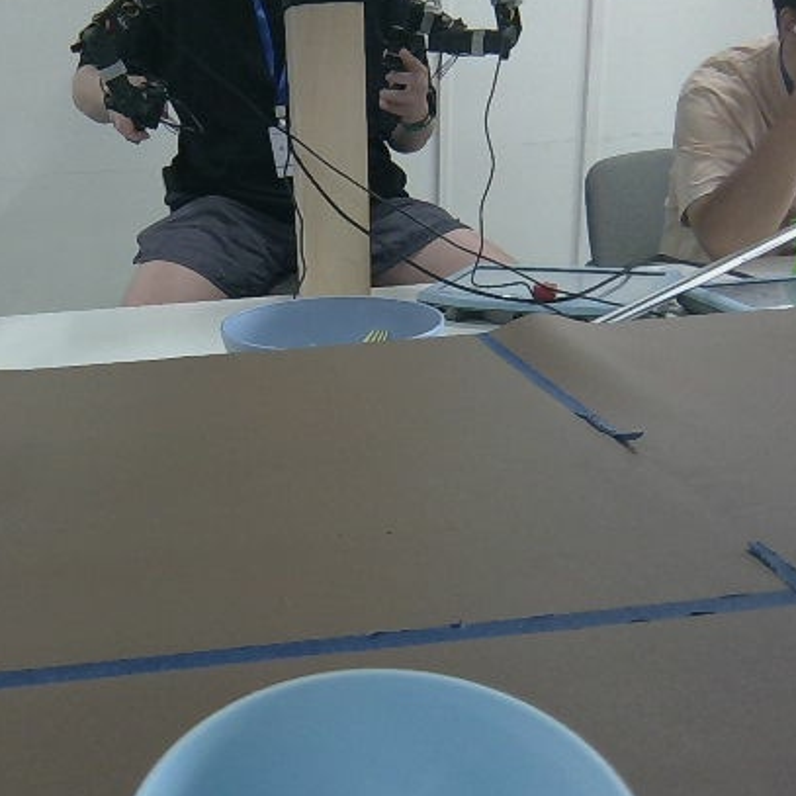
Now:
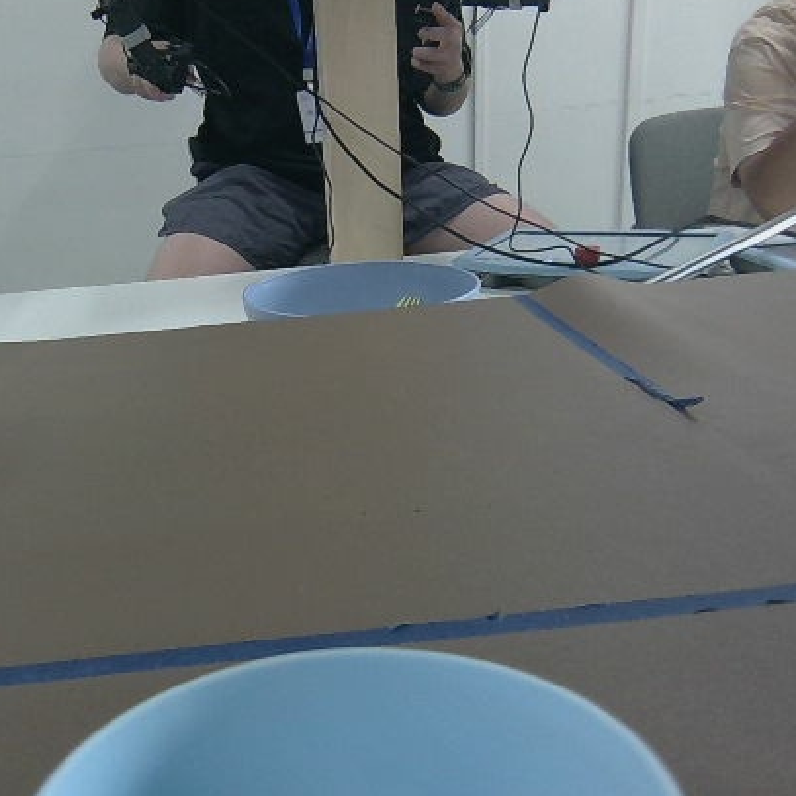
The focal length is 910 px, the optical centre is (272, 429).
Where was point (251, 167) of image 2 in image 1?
[223, 198]
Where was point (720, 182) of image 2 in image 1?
[671, 222]
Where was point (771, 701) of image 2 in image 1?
[690, 695]
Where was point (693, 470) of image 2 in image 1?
[632, 498]
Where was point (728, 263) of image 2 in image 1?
[676, 301]
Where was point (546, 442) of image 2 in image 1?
[504, 472]
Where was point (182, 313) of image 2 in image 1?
[158, 340]
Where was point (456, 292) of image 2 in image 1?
[422, 328]
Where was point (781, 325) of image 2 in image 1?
[716, 366]
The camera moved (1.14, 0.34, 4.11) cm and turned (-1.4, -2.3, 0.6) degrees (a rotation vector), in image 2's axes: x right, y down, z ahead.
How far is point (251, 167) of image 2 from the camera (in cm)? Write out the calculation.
Same point in image 1: (223, 198)
Lens distortion: small
Without the rotation = (223, 198) rotated by (1.4, 2.3, -0.6) degrees = (257, 175)
Shift in y = 175 − 167 = 8 px, too small to triangulate
Estimated depth ≈ 147.2 cm
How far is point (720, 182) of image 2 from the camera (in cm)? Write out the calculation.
Same point in image 1: (671, 222)
Lens distortion: small
Without the rotation = (671, 222) rotated by (1.4, 2.3, -0.6) degrees = (716, 190)
Shift in y = 190 − 182 = 8 px, too small to triangulate
Estimated depth ≈ 146.7 cm
